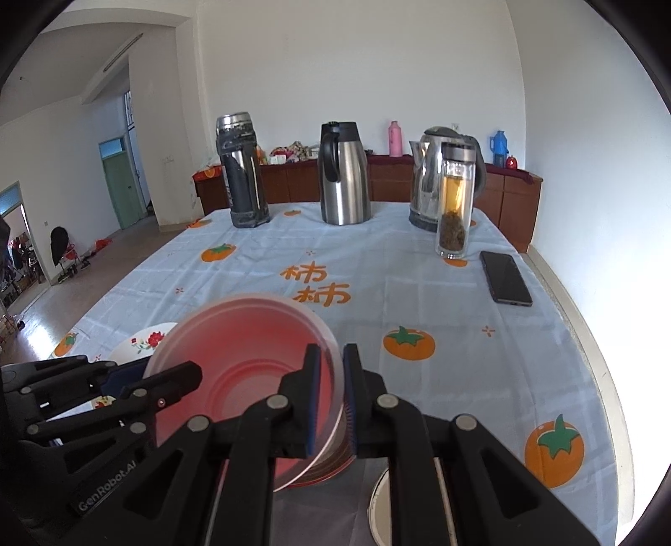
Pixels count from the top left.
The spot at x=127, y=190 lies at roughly 4.457 m from the camera.
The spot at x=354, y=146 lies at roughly 0.536 m from the camera.
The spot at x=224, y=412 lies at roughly 0.154 m from the camera.
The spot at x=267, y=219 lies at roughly 0.711 m from the camera.
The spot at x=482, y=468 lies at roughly 0.045 m from the camera.
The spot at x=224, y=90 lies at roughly 2.197 m from the camera.
